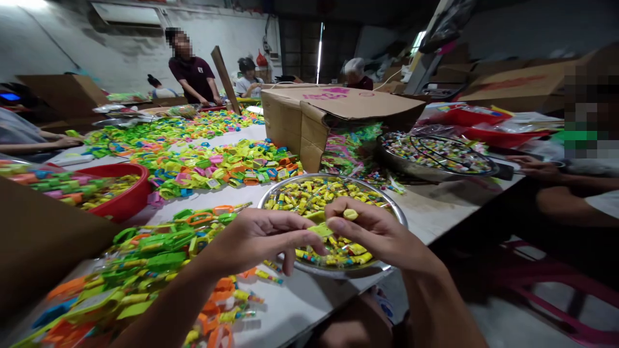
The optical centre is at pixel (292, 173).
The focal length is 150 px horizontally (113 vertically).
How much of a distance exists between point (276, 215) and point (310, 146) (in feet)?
1.398

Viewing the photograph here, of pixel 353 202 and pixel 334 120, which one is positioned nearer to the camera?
pixel 353 202

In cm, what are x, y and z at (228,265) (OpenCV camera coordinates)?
(-6.2, 11.8, 14.6)

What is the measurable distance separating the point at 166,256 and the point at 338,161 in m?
0.577

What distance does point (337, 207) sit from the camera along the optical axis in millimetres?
176

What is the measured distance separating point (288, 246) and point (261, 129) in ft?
4.032

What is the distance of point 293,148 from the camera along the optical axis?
0.685 metres

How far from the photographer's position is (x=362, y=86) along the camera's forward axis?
65.46 inches

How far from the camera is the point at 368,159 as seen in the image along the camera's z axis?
2.008 ft

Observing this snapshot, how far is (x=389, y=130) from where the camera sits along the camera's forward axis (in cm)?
82.7

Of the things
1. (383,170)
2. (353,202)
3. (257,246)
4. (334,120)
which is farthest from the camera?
(334,120)

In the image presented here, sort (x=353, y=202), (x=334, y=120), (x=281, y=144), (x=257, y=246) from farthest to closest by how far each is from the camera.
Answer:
(x=281, y=144) > (x=334, y=120) > (x=353, y=202) > (x=257, y=246)

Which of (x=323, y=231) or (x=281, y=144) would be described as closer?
(x=323, y=231)

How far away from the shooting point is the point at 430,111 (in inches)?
36.11

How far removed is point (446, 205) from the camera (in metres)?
0.475

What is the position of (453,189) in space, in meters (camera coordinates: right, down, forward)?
(0.575, 0.075, 0.539)

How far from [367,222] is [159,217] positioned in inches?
23.62

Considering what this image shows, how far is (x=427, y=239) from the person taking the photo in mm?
385

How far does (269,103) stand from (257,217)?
69.4cm

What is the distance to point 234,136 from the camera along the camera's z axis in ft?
3.566

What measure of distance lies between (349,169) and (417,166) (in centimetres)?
20.9

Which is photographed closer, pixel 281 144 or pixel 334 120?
pixel 334 120

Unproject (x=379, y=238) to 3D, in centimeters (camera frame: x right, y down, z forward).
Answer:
(8.8, 8.7, 15.3)
